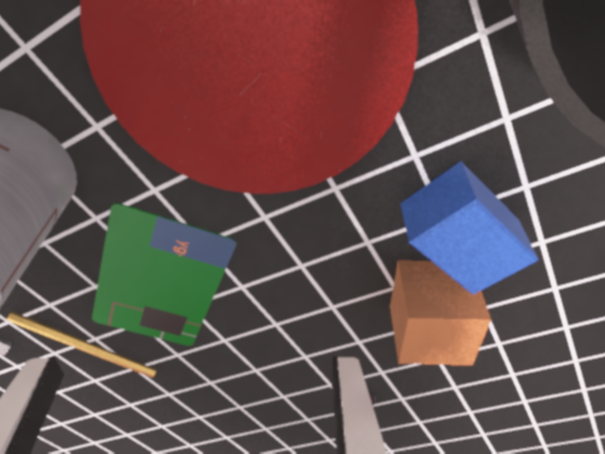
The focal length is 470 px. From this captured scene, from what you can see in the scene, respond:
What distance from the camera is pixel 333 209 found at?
18.9 centimetres

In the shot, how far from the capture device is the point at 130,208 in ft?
0.623

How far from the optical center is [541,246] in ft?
0.654

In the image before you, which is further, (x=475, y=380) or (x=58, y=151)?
(x=475, y=380)

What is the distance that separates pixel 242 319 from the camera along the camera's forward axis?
0.238 meters

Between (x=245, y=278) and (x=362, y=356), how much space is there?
8.5 cm

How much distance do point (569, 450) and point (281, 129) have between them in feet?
1.013

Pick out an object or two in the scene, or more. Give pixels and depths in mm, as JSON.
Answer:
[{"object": "cube", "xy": [435, 317], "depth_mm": 184}, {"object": "block", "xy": [466, 230], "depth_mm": 162}, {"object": "card", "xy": [158, 274], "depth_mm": 216}, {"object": "coaster", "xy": [252, 82], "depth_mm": 150}]

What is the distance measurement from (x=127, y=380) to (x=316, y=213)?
0.570 feet

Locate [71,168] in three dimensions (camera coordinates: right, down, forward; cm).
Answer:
(-8.8, -2.2, 17.6)

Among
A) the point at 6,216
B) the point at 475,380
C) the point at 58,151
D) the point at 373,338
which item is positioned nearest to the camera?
the point at 6,216

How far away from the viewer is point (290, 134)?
6.38 inches

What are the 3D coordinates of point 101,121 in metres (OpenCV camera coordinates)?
(-0.072, -0.038, 0.165)

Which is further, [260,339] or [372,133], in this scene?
[260,339]

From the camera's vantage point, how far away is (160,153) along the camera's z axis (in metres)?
0.168

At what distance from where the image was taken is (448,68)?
0.492ft

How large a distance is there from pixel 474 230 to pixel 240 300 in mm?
117

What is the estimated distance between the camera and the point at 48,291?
0.228 m
